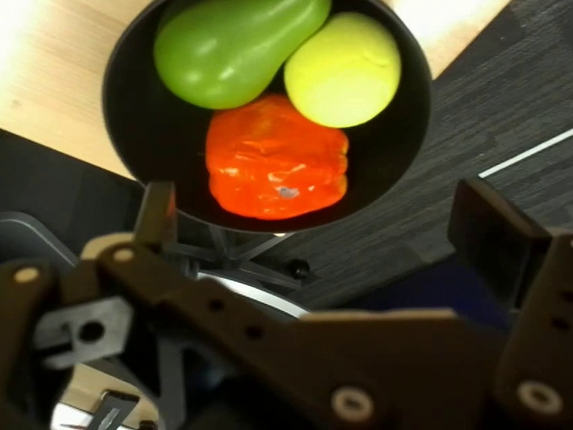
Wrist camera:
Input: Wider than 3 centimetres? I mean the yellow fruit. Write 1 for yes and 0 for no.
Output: 1
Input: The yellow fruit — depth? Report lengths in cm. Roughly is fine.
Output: about 24 centimetres
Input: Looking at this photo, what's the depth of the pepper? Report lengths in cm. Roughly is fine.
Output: about 27 centimetres
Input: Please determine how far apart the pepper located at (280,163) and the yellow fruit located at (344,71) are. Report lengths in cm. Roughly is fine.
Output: about 6 centimetres
